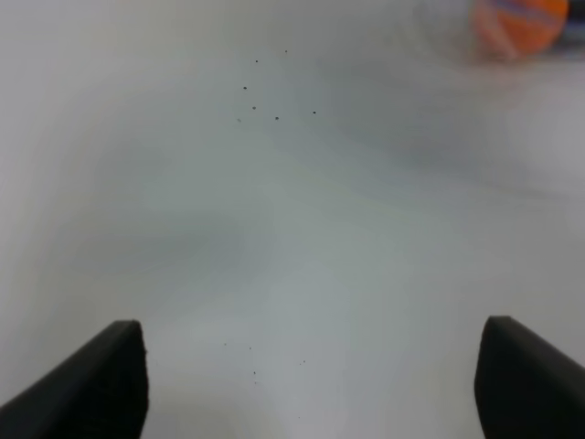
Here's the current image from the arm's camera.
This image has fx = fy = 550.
- spatial distance the surface at column 336, row 278 to the surface at column 357, row 37: 27.4 centimetres
- lens-to-surface at column 357, row 37 distance: 55.8 centimetres
- the surface at column 175, row 347 depth from viewpoint: 37.5 centimetres
- the surface at column 111, row 251 depth value: 42.5 centimetres
- closest between the surface at column 561, row 89 and the surface at column 336, row 278: the surface at column 336, row 278
- range delta the surface at column 539, row 72 minus the surface at column 338, row 257: 11.4 centimetres
